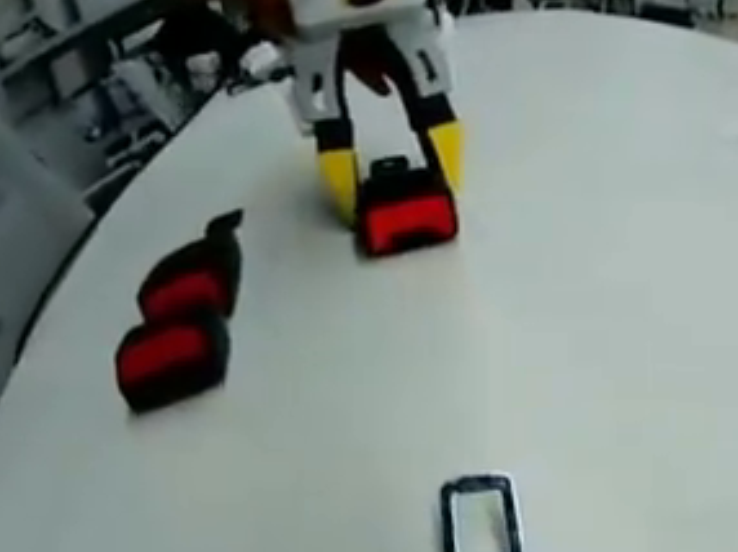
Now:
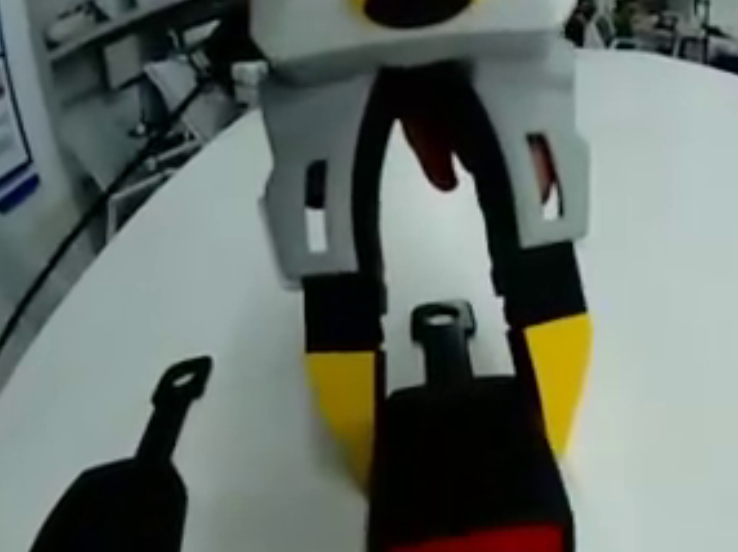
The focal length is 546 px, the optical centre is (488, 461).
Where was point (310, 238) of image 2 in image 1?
[317, 105]
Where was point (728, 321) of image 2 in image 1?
[573, 151]
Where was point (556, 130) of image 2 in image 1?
[429, 47]
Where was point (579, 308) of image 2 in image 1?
[453, 118]
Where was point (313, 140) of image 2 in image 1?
[314, 64]
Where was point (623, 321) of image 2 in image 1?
[501, 158]
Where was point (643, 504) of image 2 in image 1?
[505, 218]
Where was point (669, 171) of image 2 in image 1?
[553, 88]
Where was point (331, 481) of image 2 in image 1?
[329, 237]
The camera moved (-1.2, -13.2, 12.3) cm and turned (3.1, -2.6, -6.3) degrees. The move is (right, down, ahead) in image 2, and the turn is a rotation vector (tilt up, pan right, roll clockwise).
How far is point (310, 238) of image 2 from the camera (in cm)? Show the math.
Same point in image 1: (317, 105)
Lens distortion: too large to triangulate
Estimated depth ≈ 13.6 cm
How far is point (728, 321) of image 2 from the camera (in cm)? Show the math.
Same point in image 1: (573, 151)
Lens distortion: too large to triangulate
Estimated depth ≈ 23.4 cm
